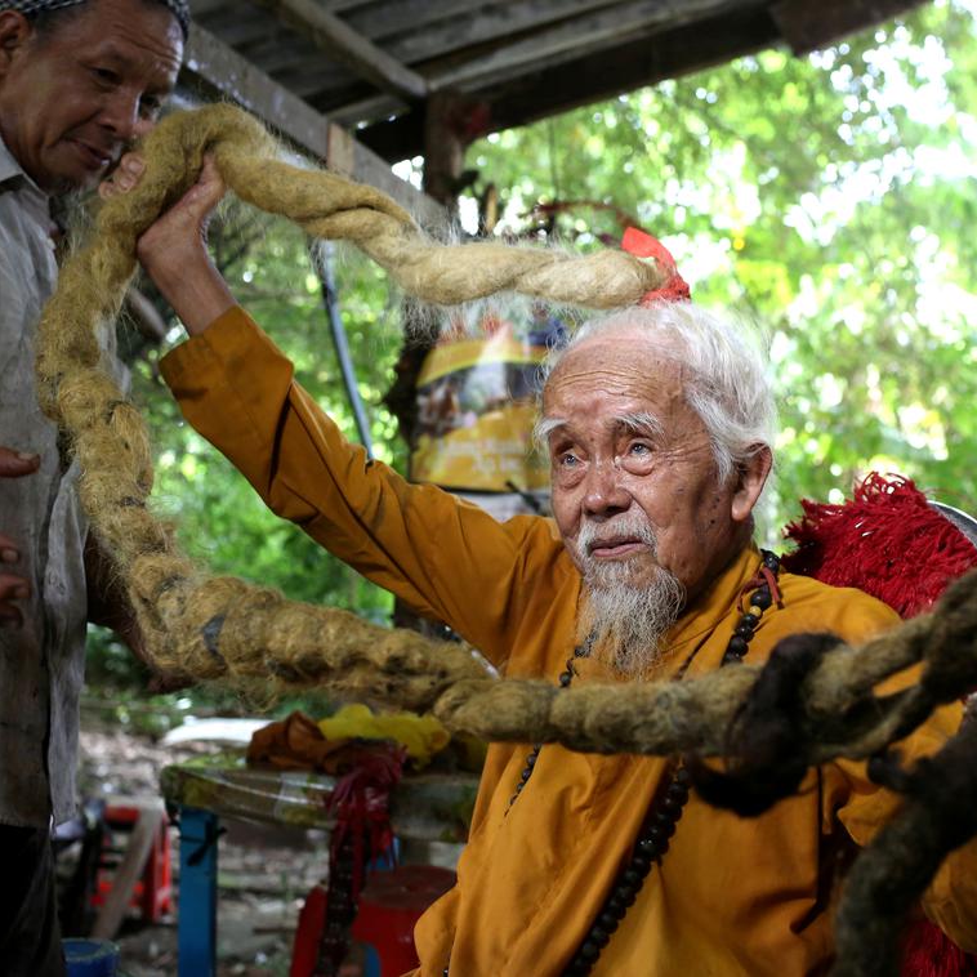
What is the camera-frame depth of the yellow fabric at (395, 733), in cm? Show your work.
Opposite edges: (322, 719), (443, 750)
True size across the line of sight ≈ 31.3 cm
Size in pixels = √((443 − 322)² + (750 − 719)²) = 125 px
Focal length ≈ 1280 px
Distance = focal length × true size / size in pixels = 1280 × 31.3 / 125 = 320.5 cm
